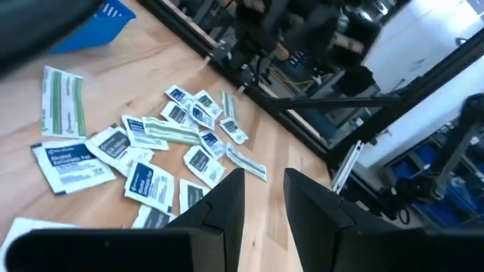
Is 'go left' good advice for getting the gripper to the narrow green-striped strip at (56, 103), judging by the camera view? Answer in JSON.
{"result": "yes"}
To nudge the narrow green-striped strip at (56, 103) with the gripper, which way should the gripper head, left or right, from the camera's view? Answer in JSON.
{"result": "left"}
